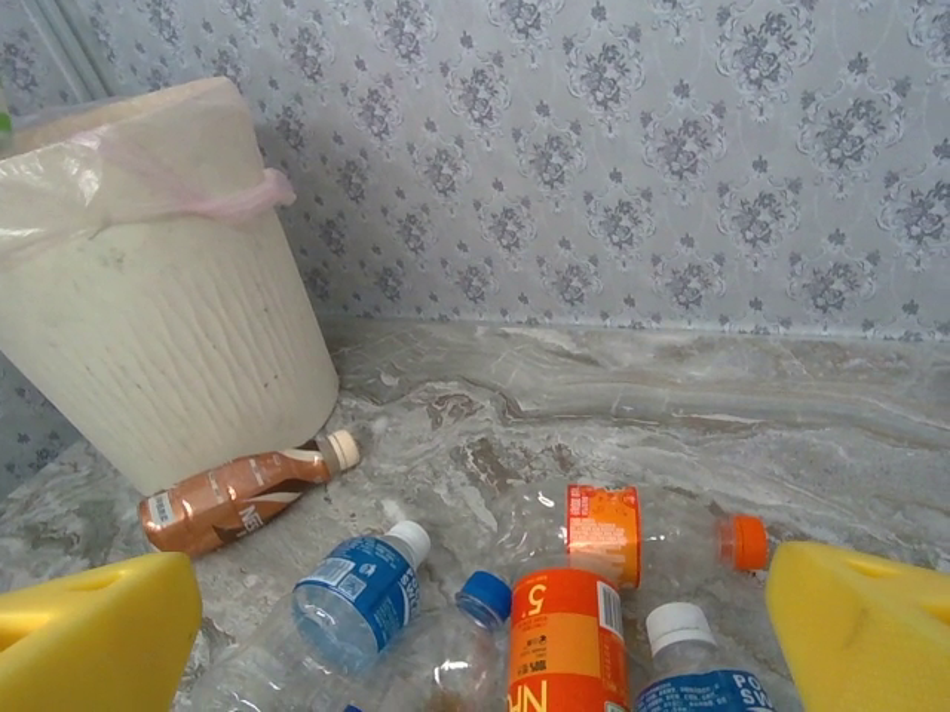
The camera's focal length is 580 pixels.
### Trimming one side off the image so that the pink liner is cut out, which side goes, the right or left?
left

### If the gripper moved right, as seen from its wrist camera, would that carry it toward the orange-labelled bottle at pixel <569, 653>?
yes

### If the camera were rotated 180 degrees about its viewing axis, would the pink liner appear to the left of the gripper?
no

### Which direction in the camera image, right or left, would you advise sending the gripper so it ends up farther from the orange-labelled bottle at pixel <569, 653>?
left

